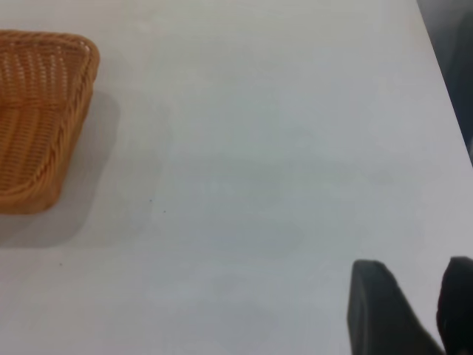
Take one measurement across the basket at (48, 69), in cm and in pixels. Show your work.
Physical size ≈ 18.1 cm
Edge pixels: (49, 33), (49, 206)
Size in pixels = 206 - 33 = 173 px
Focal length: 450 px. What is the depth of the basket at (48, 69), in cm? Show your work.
Depth = focal length * physical size / size in pixels = 450 * 18.1 / 173 = 47.1 cm
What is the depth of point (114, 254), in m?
0.442
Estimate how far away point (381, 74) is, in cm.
58.3
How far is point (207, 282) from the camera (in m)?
0.431
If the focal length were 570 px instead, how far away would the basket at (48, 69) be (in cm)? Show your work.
Depth = focal length * physical size / size in pixels = 570 * 18.1 / 173 = 59.6 cm
